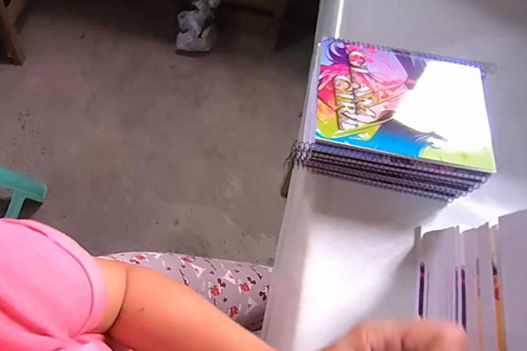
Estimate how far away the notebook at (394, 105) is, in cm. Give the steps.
Endpoints: (317, 91), (488, 121)
True span: about 20.4 cm
Span in pixels = sqrt((488 - 317)^2 + (121 - 91)^2) = 174 px
Focal length: about 320 px
Distance = focal length * true span / span in pixels = 320 * 20.4 / 174 = 37.5 cm
